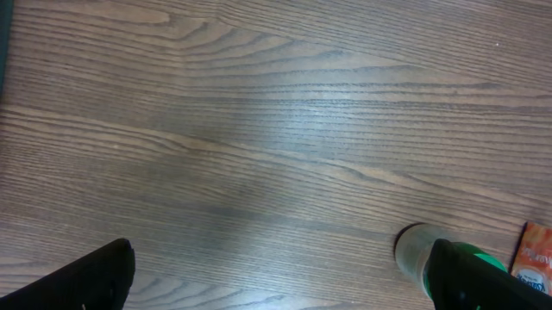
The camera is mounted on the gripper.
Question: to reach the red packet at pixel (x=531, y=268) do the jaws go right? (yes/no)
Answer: yes

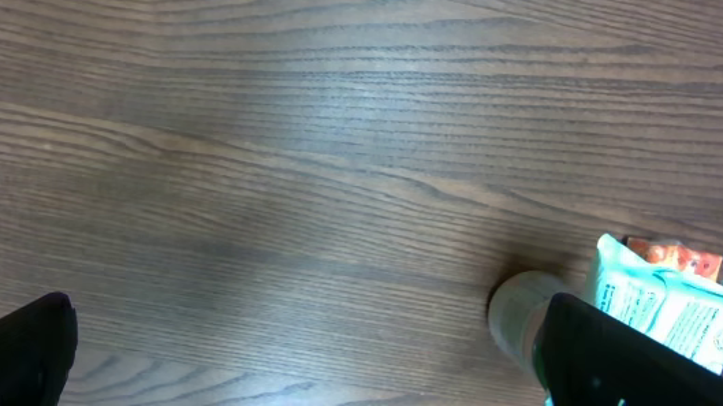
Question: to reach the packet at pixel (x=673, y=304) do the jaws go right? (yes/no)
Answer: yes

